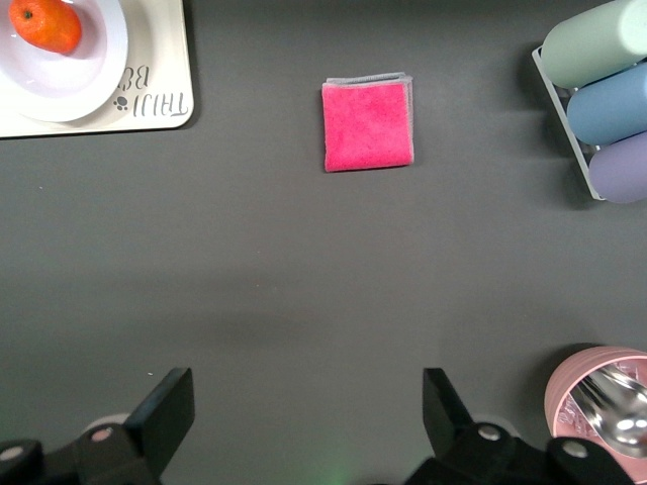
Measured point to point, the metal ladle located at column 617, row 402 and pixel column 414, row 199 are 41.1 cm apart.
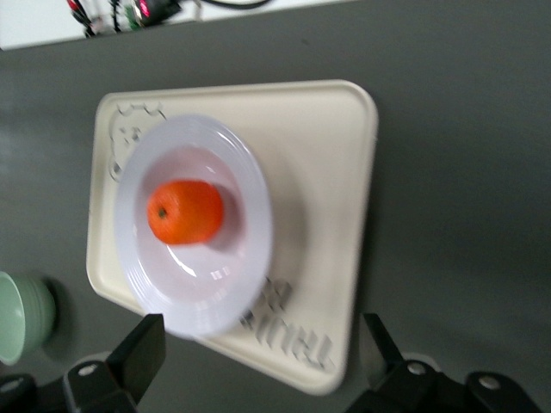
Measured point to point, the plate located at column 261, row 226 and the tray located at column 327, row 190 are 6.8 cm apart.
